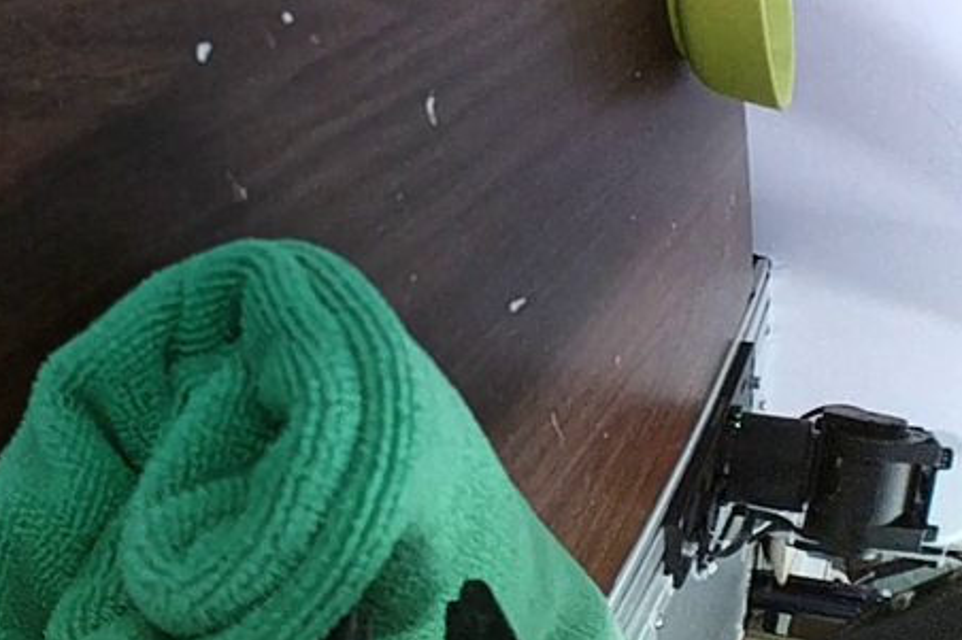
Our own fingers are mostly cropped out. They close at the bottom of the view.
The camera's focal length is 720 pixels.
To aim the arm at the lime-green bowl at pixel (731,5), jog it 14.1 cm right and 6.5 cm up.
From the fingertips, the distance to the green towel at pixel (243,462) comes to 3.4 cm.
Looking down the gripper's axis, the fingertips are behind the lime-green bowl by 23.6 cm.
